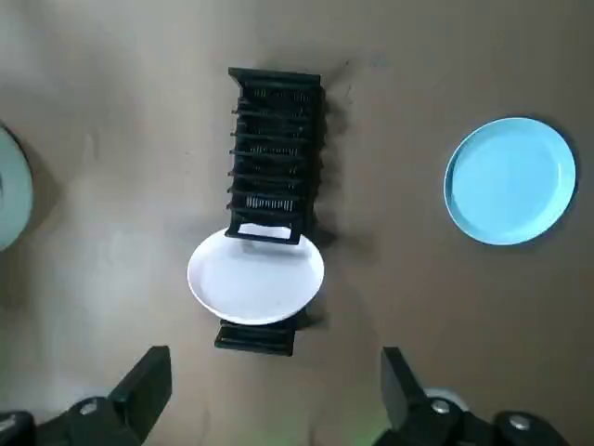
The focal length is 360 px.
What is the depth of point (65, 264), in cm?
61.7
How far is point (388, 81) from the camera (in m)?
0.521
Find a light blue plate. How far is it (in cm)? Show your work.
Pixel: (510, 174)
Opposite edges: (482, 126), (536, 235)
Span in the image = √((536 - 482)² + (235 - 126)²) = 122 px
Physical span ≈ 18.3 cm
Depth = focal length × physical span / span in the image = 360 × 18.3 / 122 = 54.0 cm
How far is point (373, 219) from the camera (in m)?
0.564
